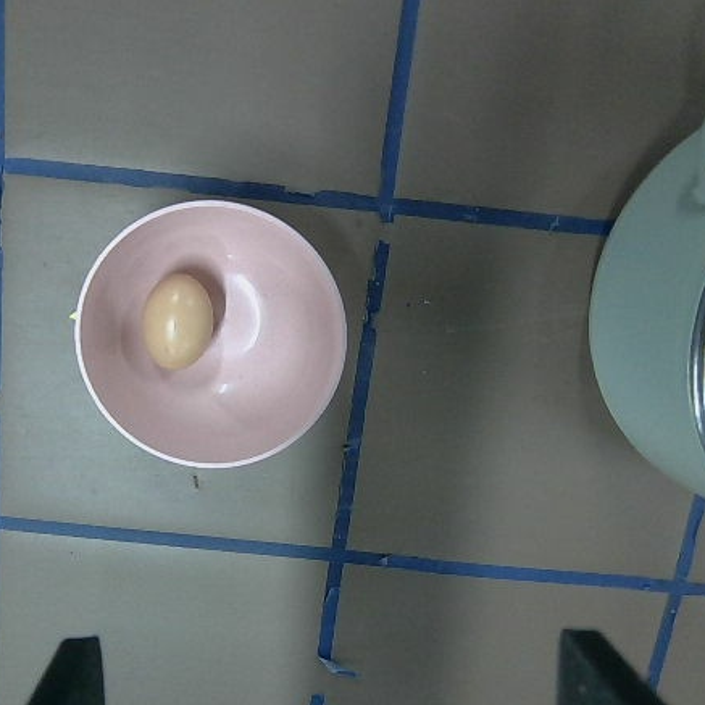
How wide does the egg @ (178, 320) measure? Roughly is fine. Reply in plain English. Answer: Side to side, the width of the egg @ (178, 320) is about 0.04 m.
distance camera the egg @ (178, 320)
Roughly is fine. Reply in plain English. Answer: The distance from the camera to the egg @ (178, 320) is 0.44 m.
